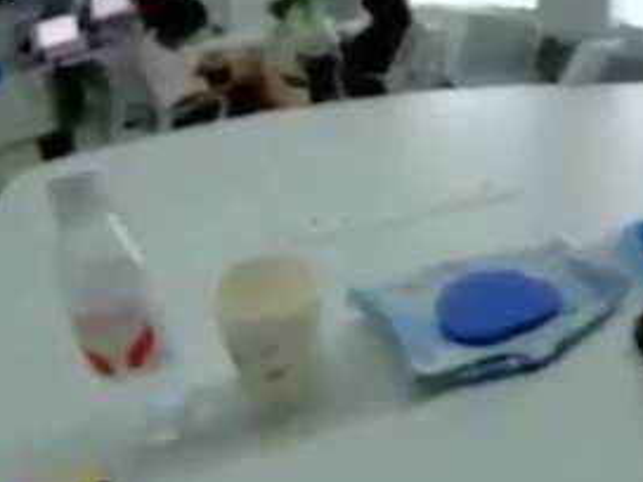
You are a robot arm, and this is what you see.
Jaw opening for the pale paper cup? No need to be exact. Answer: The real-world width of the pale paper cup is close to 0.06 meters.
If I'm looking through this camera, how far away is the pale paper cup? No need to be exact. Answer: The pale paper cup lies at roughly 0.30 meters from the camera.
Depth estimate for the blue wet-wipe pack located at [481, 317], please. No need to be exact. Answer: From the lens, the blue wet-wipe pack located at [481, 317] is about 0.37 meters away.
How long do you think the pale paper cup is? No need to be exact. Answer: The actual length of the pale paper cup is close to 0.10 meters.
